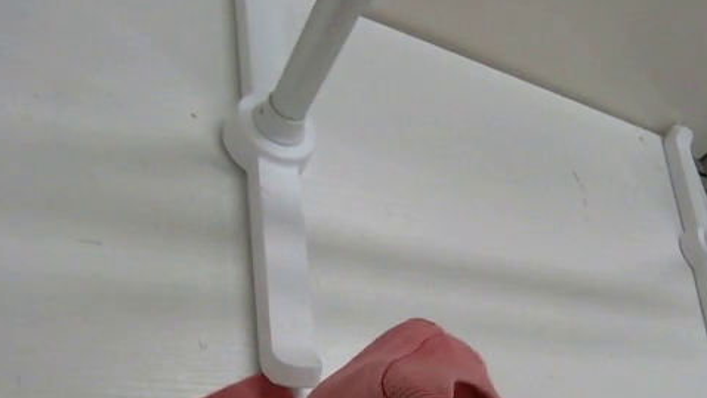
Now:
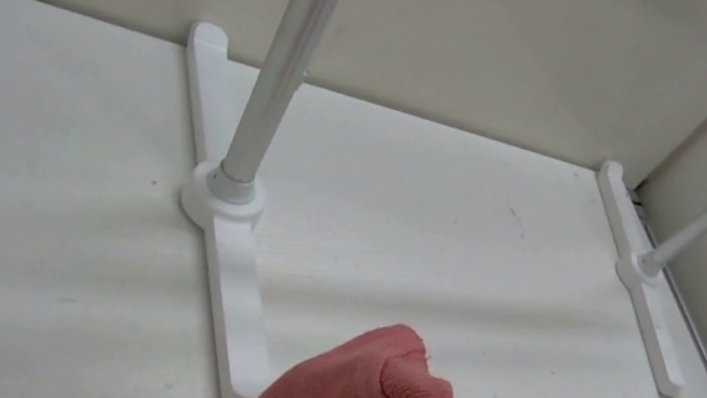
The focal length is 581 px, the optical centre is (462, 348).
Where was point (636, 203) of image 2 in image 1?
[702, 175]
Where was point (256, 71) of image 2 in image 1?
[312, 0]
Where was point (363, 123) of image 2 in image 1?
[421, 65]
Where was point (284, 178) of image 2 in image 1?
[335, 120]
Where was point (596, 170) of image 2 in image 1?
[663, 136]
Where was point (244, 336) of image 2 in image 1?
[288, 294]
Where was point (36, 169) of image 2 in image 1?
[64, 91]
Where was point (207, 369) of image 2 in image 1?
[245, 328]
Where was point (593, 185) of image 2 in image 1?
[660, 152]
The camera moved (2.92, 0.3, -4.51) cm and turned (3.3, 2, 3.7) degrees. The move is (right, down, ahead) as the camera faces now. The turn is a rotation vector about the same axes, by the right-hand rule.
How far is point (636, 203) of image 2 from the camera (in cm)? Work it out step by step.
In image 1: (702, 175)
Lens distortion: small
Corrected for the turn = (702, 175) rotated by (-3.3, -2, -3.7) degrees = (665, 199)
Disparity in x = 665 - 636 = 29 px
Pixels from centre = 665 - 462 = 203 px
Depth = (focal length * move right - pixels from centre * move ahead) / disparity = (581 * 2.92 - 203 * (-4.51)) / 29 = (1696.52 - (-915.53)) / 29 = 2612.05 / 29 = 90.1 cm
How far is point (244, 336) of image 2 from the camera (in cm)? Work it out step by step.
In image 1: (288, 294)
Lens distortion: small
Corrected for the turn = (288, 294) rotated by (-3.3, -2, -3.7) degrees = (264, 339)
Disparity in x = 264 - 244 = 20 px
Pixels from centre = 264 - 462 = -198 px
Depth = (focal length * move right - pixels from centre * move ahead) / disparity = (581 * 2.92 - (-198) * (-4.51)) / 20 = (1696.52 - 892.98) / 20 = 803.54 / 20 = 40.2 cm
